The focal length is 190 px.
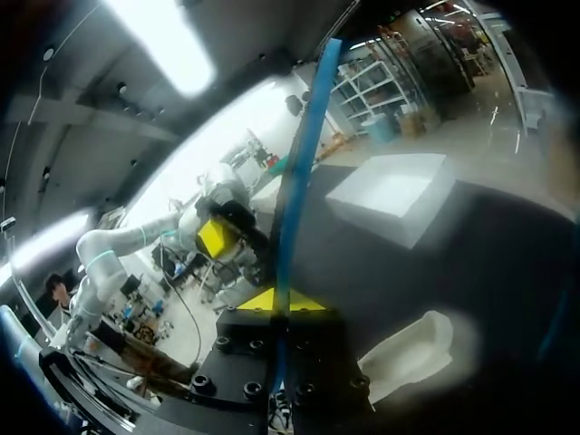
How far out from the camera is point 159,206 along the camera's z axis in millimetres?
3995

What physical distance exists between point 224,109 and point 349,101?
3018 mm

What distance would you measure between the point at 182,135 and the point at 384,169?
469.3cm

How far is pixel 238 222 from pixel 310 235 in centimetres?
50.0

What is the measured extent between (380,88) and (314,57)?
86.89 inches

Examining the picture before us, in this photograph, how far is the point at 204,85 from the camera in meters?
3.203

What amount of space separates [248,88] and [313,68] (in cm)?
183.9

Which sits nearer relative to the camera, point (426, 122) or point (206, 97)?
point (426, 122)

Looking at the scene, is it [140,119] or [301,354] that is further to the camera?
[140,119]

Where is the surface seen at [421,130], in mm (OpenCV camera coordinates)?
(2275, -1460, 2298)

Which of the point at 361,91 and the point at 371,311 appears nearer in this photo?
the point at 371,311

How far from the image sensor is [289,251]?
0.305 feet

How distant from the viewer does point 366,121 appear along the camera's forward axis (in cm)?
328.0

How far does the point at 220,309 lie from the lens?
2.234m

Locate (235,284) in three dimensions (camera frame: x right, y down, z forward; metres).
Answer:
(-0.517, 0.695, 1.904)

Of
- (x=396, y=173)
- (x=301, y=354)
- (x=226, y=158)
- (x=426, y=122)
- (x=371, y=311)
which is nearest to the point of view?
(x=301, y=354)

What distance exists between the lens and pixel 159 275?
4.604m

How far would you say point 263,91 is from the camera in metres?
3.942

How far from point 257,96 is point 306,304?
4.946m

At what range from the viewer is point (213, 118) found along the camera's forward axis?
389.6cm

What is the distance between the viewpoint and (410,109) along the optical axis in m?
2.281

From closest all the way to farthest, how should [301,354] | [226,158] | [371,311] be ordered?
[301,354] < [371,311] < [226,158]

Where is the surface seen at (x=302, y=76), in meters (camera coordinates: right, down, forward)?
(0.478, -3.710, 3.986)
